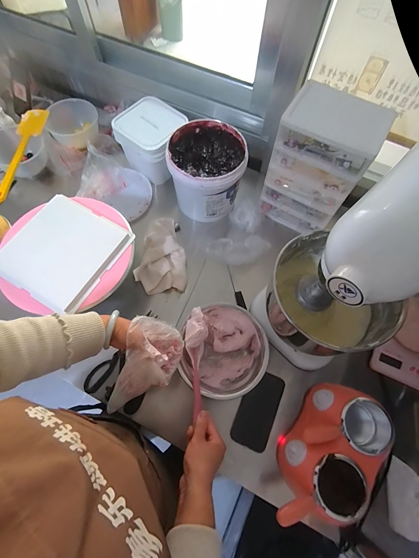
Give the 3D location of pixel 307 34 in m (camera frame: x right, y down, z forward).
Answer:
(0.203, -0.502, 0.561)

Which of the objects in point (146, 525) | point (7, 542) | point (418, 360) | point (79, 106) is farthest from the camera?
point (79, 106)

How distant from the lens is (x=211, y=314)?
2.097 ft

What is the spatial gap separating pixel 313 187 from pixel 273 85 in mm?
281

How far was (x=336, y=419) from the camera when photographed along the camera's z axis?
53.0 cm

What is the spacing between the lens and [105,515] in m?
0.26

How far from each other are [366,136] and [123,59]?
2.302ft

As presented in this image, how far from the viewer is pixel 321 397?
570 mm

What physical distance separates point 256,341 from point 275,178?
0.40 metres

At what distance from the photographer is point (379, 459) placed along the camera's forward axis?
50.8 centimetres

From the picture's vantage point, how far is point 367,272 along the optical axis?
32.0cm

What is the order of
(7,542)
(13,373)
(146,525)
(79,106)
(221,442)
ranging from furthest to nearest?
1. (79,106)
2. (221,442)
3. (13,373)
4. (146,525)
5. (7,542)

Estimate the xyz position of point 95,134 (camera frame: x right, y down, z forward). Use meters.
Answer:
(-0.340, -0.432, 0.818)

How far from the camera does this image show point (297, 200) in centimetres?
70.5

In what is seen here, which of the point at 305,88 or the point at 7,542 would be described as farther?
the point at 305,88

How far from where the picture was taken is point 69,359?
46.2cm

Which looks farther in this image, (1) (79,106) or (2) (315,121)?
(1) (79,106)

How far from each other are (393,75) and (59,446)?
0.85 m

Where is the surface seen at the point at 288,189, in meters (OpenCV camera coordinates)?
(0.204, -0.227, 0.692)

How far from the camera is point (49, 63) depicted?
90.5 cm

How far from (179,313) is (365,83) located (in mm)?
664

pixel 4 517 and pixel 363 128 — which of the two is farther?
pixel 363 128

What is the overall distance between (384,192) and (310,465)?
490 millimetres
